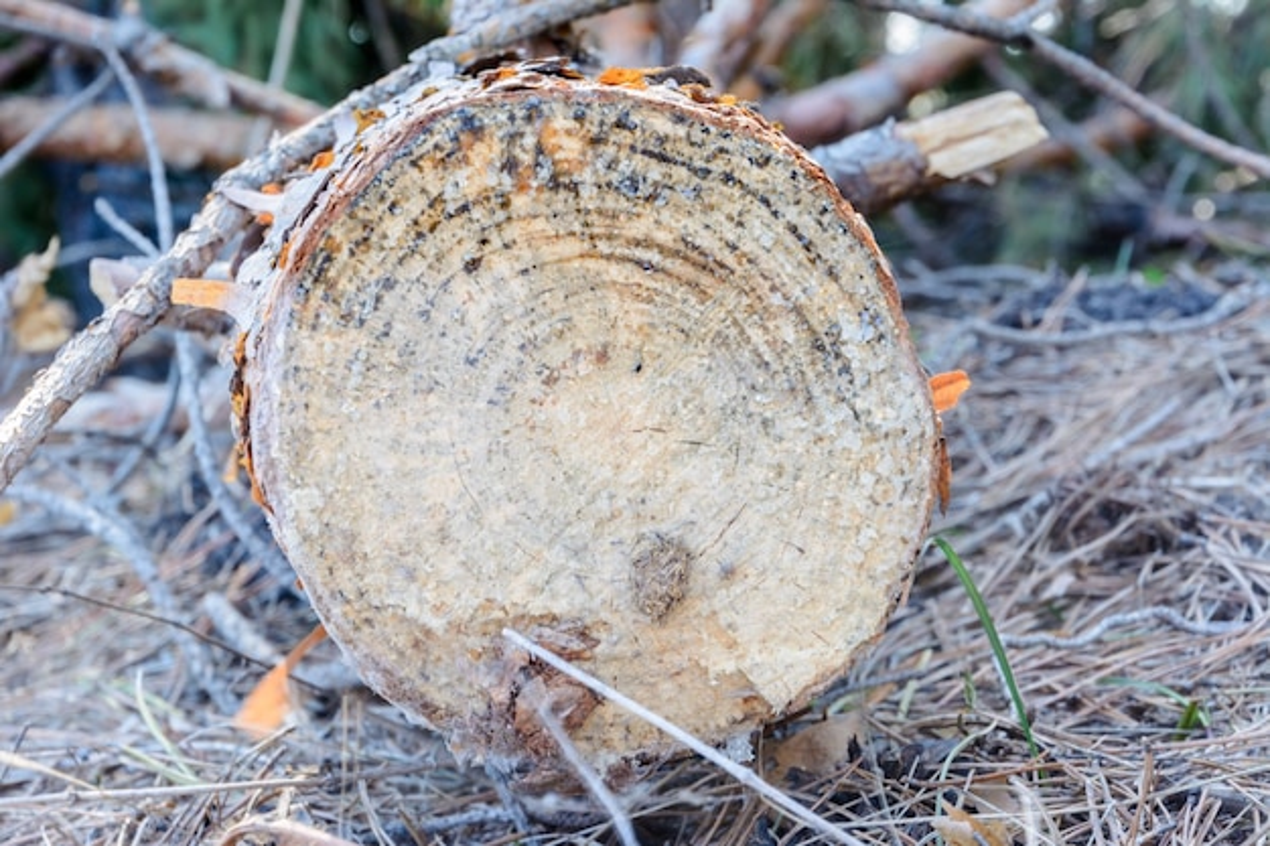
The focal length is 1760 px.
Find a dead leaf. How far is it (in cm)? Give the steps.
Pixel: (274, 692)
Edge pixels: (248, 733), (319, 623)
Size in the image = sqrt((319 - 248)^2 + (733 - 623)^2) = 131 px
Real size: about 5.2 cm
Distance from the camera = focal length * real size / size in the image = 1760 * 5.2 / 131 = 69.9 cm
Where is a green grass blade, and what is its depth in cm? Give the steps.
Pixel: (991, 642)
Edge pixels: (942, 538), (1039, 753)
Size in the image = sqrt((1039 - 942)^2 + (753 - 538)^2) = 236 px
Real size: about 8.3 cm
Distance from the camera = focal length * real size / size in the image = 1760 * 8.3 / 236 = 61.9 cm
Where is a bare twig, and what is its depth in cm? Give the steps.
Pixel: (191, 354)
Edge pixels: (110, 49), (285, 589)
Size in the image = sqrt((285 - 110)^2 + (589 - 49)^2) = 568 px
Real size: about 23.9 cm
Distance from the camera = focal length * real size / size in the image = 1760 * 23.9 / 568 = 74.1 cm
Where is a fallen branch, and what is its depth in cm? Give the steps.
Pixel: (930, 151)
Edge pixels: (832, 179), (1035, 118)
Size in the image = sqrt((1035 - 832)^2 + (179 - 118)^2) = 212 px
Real size: about 9.6 cm
Distance from the camera = focal length * real size / size in the image = 1760 * 9.6 / 212 = 79.7 cm
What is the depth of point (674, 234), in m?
0.564
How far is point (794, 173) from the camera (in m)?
0.564
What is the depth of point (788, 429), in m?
0.579
